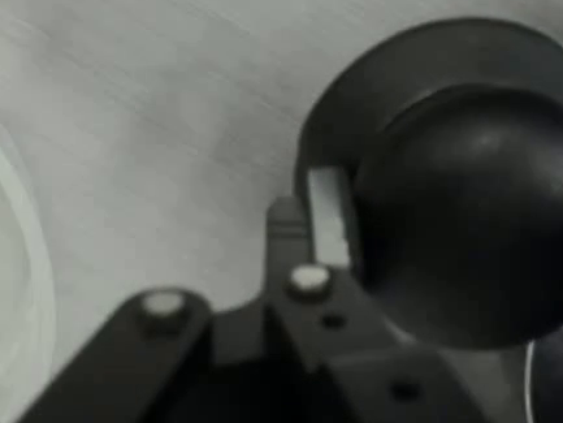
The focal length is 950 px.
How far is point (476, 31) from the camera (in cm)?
16.6
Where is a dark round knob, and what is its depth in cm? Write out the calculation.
Position in the image: (489, 180)
Endpoints: (478, 87), (509, 346)
Apparent size = sqrt((509 - 478)^2 + (346 - 87)^2) = 261 px
True size ≈ 4.3 cm
Distance from the camera = focal length * true size / apparent size = 950 * 4.3 / 261 = 15.7 cm
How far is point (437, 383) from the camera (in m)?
0.098
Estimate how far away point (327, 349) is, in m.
0.110
